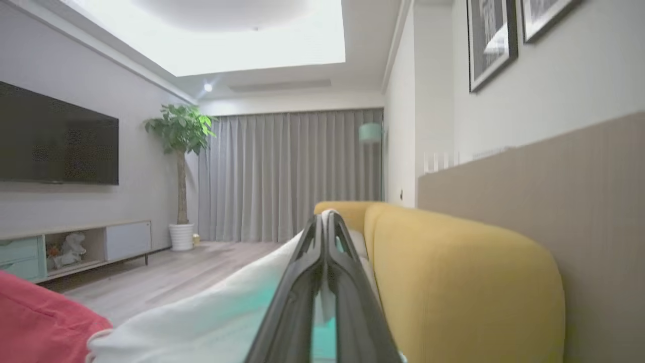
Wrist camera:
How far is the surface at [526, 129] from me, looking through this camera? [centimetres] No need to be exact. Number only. 102
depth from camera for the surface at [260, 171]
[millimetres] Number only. 4074
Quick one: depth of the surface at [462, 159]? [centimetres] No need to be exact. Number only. 166
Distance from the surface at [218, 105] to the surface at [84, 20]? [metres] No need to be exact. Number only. 1.99
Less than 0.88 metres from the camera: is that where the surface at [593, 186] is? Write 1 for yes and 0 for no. 1
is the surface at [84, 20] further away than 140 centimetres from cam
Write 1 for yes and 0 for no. 1
